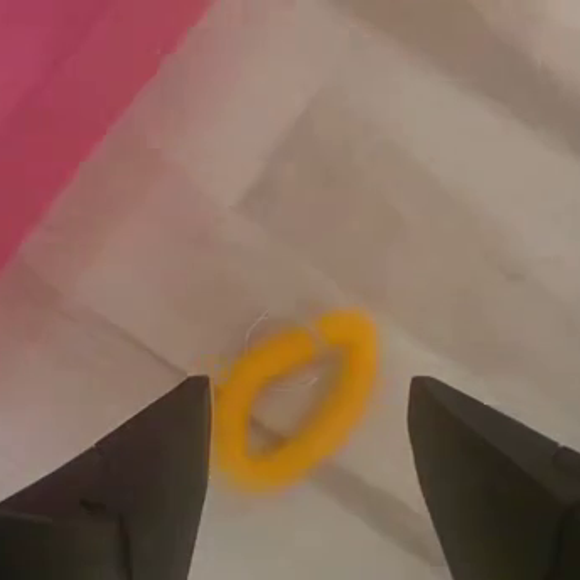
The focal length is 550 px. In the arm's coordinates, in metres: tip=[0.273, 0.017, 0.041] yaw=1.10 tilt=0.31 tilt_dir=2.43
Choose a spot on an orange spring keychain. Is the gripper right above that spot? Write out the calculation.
Orange spring keychain: at (344, 331)
Where the gripper would land: (283, 353)
Error right in the picture ≈ 0.020 m
Error up in the picture ≈ 0.007 m
Picture right, in the arm's axes = (cos(yaw), sin(yaw)) = (cos(1.10), sin(1.10)) = (0.454, 0.891)
Picture up, in the arm's axes = (-sin(yaw), cos(yaw)) = (-0.891, 0.454)
Move = error right × picture right + error up × picture up = 0.020 × (0.454, 0.891) + 0.007 × (-0.891, 0.454) = (0.003, 0.021) m
New position = tip + move = (0.273, 0.017) + (0.003, 0.021) = (0.276, 0.038) m
Length of the move = √(0.003² + 0.021²) = 0.021 m
Lined up (within 0.02 m)? 0.021 ≥ 0.02, so no
